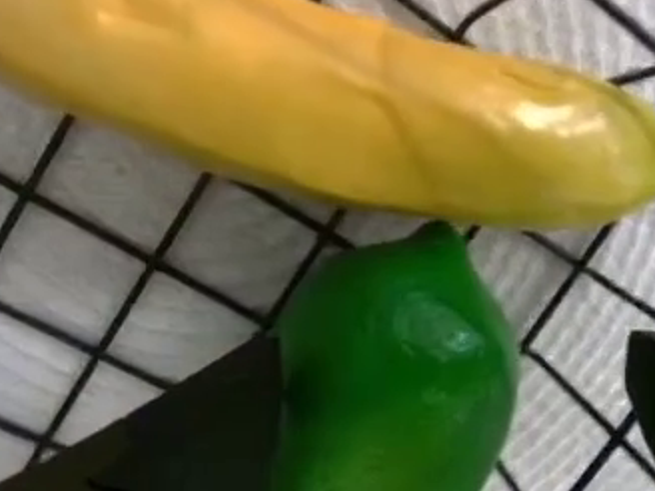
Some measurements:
To place the green lime at the yellow banana, the robot would have to move it horizontally to the left in the image.
Toward the green lime, the yellow banana must move in the image in this vertical direction: down.
